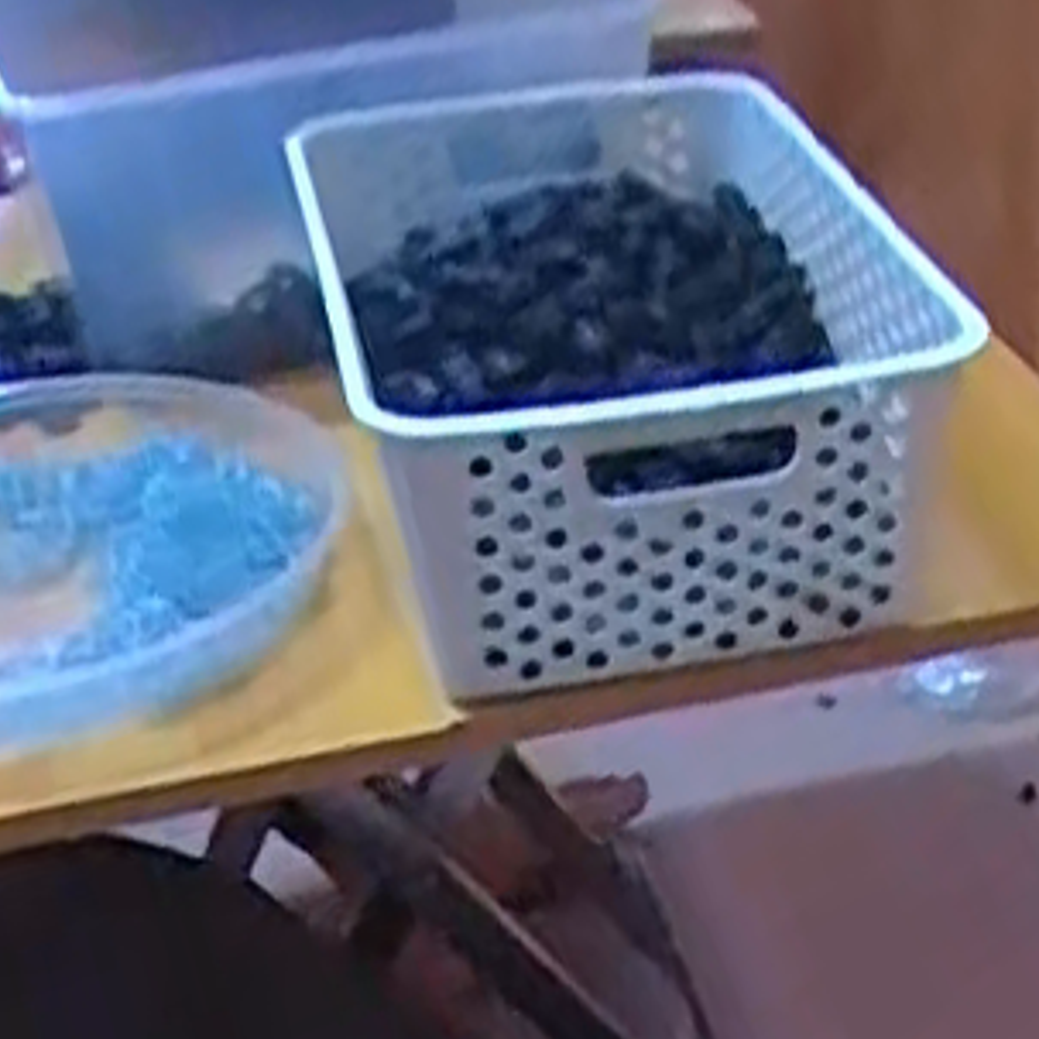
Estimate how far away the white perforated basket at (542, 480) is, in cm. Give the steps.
Opposite edges: (330, 332), (990, 332)
Physical span ≈ 25.0 cm
Apparent span = 990 - 330 = 660 px
Focal length ≈ 2010 px
Distance = focal length × physical span / apparent span = 2010 × 25.0 / 660 = 76.1 cm
